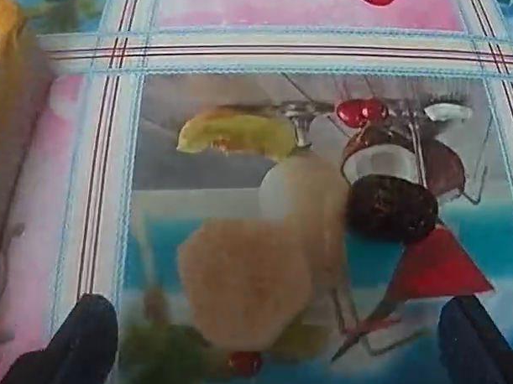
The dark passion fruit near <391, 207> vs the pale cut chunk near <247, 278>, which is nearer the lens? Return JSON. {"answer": "pale cut chunk"}
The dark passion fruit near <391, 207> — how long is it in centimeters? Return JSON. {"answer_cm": 2.7}
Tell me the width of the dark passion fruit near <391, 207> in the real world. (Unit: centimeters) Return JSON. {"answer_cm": 1.9}
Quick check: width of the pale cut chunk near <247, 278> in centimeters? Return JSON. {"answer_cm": 2.8}
